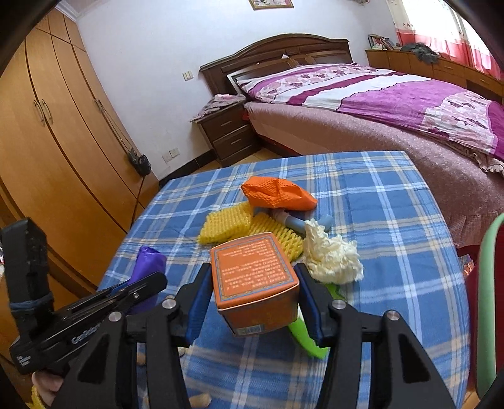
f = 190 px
The real width of the orange box at (256,283) is roughly 4.3 cm.
By my estimate, the orange box at (256,283) is 9.3 cm from the camera.
